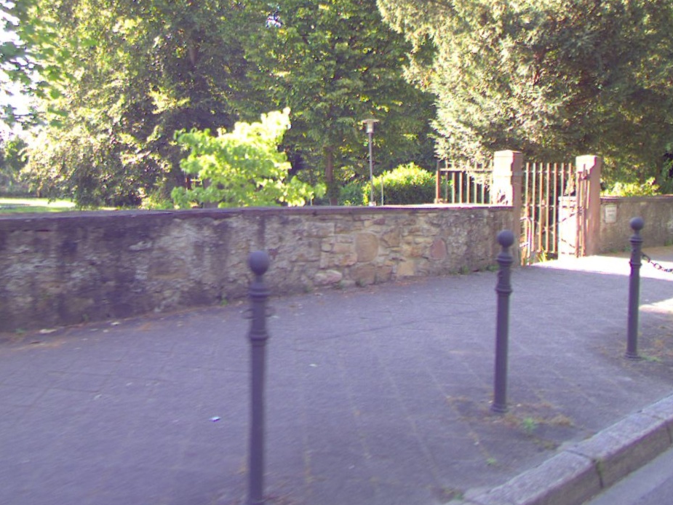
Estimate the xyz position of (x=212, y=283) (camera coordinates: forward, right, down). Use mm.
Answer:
(6868, -1181, 292)

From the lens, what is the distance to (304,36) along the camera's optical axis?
26.8m

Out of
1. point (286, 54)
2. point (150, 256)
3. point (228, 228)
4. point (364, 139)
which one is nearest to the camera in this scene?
point (150, 256)

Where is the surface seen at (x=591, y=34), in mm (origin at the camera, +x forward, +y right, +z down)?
(12970, 4294, -3610)

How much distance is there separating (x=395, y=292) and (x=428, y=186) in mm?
21695

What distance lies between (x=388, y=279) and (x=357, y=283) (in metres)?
0.54

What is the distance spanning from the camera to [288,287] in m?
7.65

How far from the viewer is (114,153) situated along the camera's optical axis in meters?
26.6

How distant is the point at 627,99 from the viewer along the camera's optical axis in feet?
50.3

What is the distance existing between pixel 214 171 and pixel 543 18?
6.67m

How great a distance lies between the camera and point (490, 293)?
8.33 metres

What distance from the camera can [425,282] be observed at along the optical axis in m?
8.68

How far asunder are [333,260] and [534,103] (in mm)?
7830

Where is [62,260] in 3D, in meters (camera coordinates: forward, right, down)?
(5.68, -2.23, 0.08)

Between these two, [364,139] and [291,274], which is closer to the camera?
[291,274]

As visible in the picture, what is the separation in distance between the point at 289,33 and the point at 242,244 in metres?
18.5

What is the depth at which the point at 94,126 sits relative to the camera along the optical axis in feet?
93.9

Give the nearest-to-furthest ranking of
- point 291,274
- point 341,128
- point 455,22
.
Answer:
1. point 291,274
2. point 455,22
3. point 341,128

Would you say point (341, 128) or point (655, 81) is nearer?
point (655, 81)

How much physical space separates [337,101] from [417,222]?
1553cm

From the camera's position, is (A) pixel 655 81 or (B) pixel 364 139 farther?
(B) pixel 364 139

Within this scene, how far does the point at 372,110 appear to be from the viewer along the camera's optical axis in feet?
80.8

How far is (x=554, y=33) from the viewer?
1327 centimetres
